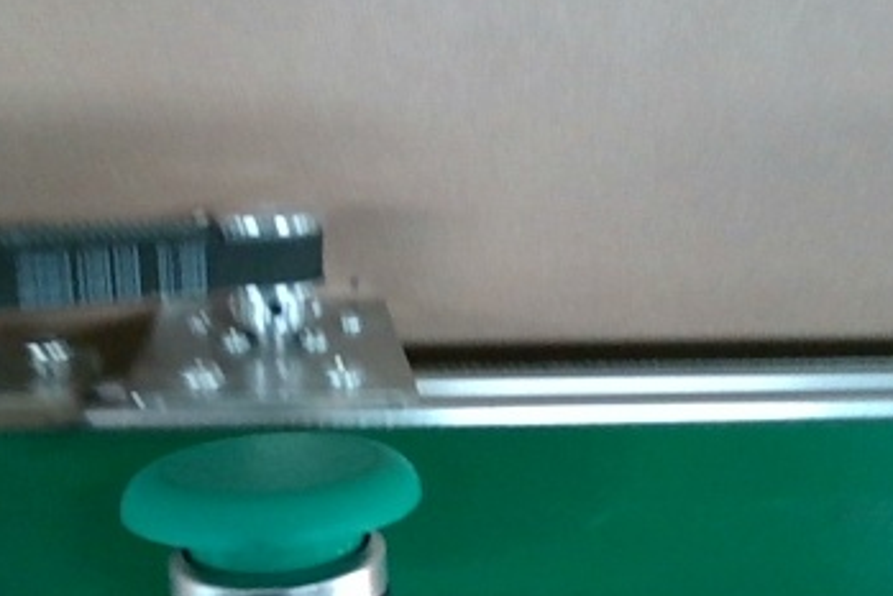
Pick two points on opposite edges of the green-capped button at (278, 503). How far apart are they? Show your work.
Actual size ≈ 3.8 cm
Endpoints: (121, 503), (415, 503)
Size in the image = 415 − 121 = 294 px
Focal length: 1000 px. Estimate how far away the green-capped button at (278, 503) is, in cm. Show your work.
Depth = focal length × actual size / size in the image = 1000 × 3.8 / 294 = 12.9 cm
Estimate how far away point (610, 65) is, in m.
0.216
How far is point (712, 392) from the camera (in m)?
0.174
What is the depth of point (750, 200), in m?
0.230
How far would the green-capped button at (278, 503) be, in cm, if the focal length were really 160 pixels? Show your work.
Depth = focal length × actual size / size in the image = 160 × 3.8 / 294 = 2.1 cm
